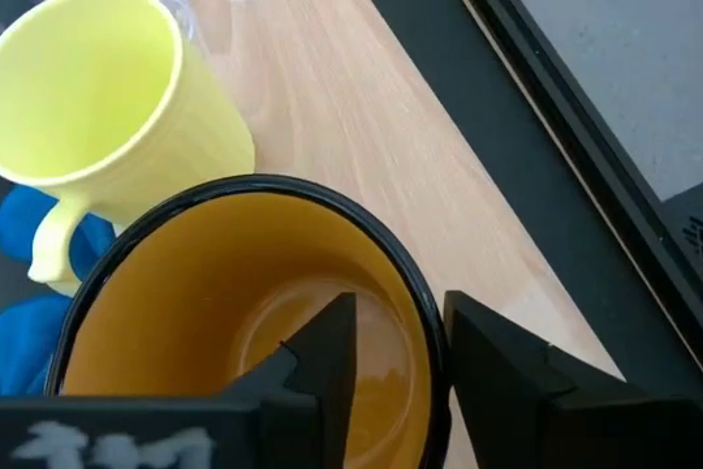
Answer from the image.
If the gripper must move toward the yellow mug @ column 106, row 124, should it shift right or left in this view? left
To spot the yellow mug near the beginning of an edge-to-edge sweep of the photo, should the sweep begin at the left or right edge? left
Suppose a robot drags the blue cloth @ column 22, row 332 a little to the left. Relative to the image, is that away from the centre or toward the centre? away from the centre
